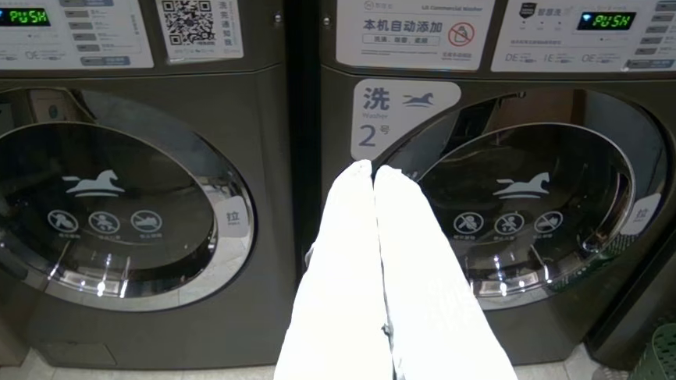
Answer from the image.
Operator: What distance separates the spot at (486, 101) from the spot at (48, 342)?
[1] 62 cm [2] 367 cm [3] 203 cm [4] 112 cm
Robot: 4
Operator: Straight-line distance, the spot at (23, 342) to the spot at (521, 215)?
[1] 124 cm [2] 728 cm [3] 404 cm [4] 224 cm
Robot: 1
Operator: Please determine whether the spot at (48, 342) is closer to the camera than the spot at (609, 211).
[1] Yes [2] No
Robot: 2
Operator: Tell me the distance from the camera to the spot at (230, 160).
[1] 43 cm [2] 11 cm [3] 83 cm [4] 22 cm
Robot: 3
